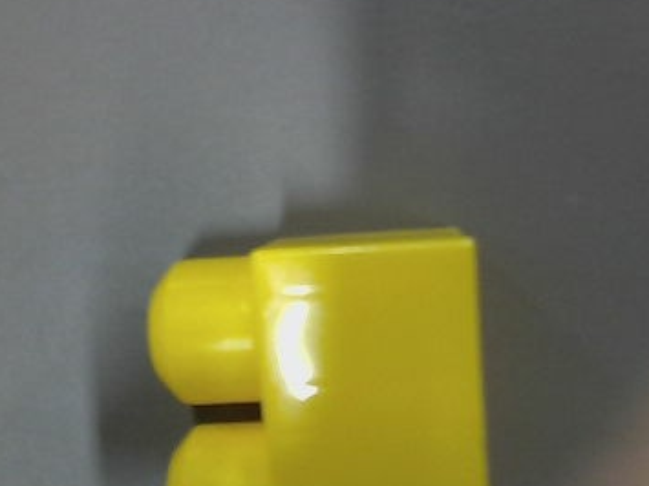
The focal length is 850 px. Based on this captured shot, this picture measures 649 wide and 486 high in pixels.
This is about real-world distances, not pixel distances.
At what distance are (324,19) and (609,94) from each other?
5.7 centimetres

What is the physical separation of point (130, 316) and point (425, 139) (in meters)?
0.069

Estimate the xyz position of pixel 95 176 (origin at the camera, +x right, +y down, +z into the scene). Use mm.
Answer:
(-45, -13, 171)

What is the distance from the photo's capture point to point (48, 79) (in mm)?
169

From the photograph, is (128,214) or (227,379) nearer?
(227,379)

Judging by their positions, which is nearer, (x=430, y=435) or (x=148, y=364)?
(x=430, y=435)

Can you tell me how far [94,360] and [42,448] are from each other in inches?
0.85

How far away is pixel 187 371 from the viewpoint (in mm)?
147

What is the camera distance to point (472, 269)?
0.425 feet

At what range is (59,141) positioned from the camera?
170 millimetres

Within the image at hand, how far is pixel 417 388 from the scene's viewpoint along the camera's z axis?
0.132 metres

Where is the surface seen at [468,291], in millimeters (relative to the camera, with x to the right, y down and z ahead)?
(22, 8, 130)

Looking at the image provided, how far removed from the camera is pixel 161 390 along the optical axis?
0.571 ft

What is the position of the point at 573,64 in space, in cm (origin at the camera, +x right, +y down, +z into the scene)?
(4.8, -3.5, 16.3)

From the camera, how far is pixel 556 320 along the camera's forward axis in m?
0.168

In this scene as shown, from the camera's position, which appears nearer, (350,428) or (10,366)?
(350,428)

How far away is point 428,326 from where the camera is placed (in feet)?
0.431

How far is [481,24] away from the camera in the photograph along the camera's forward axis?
6.44 inches

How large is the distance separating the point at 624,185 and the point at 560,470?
0.060m

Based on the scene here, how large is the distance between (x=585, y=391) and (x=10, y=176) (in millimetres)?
123

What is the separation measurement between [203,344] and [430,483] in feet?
0.147
